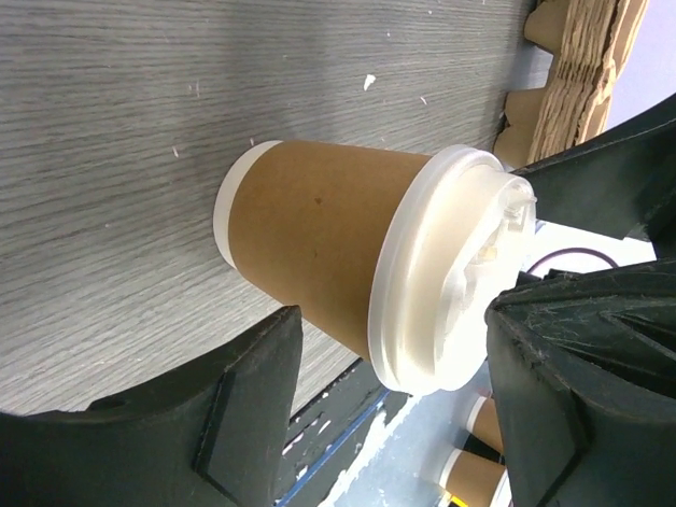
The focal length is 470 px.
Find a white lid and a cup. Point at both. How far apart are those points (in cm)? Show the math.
White lid: at (459, 236), depth ~ 13.4 cm
Cup: at (376, 236), depth ~ 14.0 cm
Gap in the image plane ~ 2.4 cm
Depth gap = 14.0 - 13.4 = 0.6 cm
Total distance = sqrt(gap in the image plane**2 + depth gap**2) = sqrt(2.4**2 + 0.6**2) = 2.5 cm
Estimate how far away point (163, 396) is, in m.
0.077
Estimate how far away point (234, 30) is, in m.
0.163
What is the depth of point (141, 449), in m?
0.057
